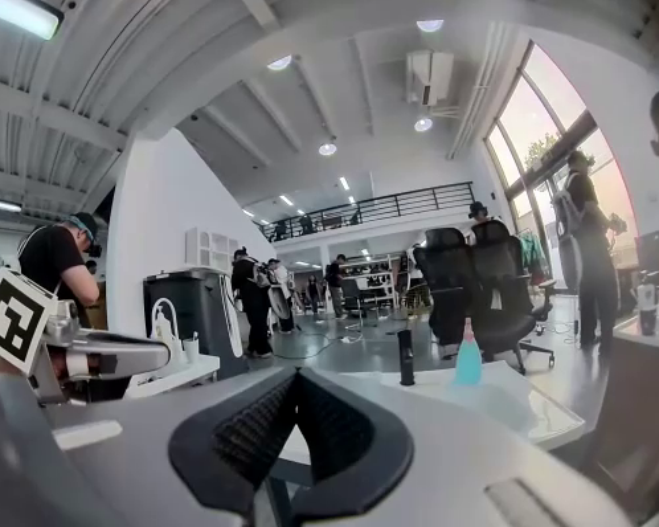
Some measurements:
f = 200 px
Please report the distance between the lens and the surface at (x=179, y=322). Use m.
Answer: Roughly 1.16 meters
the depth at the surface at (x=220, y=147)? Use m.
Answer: Roughly 5.54 meters
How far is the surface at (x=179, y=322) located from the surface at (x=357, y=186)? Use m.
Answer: Roughly 7.69 meters
